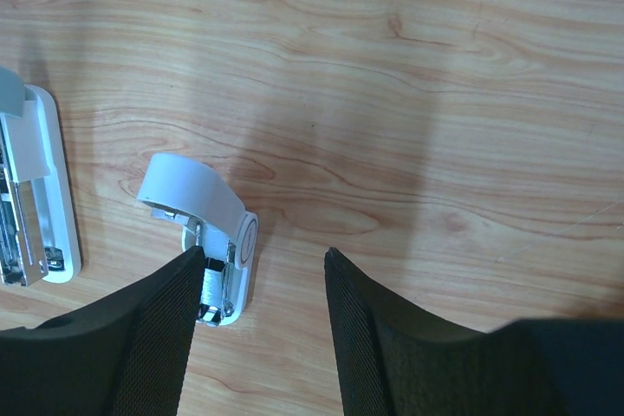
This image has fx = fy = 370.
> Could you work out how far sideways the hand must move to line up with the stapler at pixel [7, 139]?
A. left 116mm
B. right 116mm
A
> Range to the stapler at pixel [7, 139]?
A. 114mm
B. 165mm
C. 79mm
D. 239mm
B
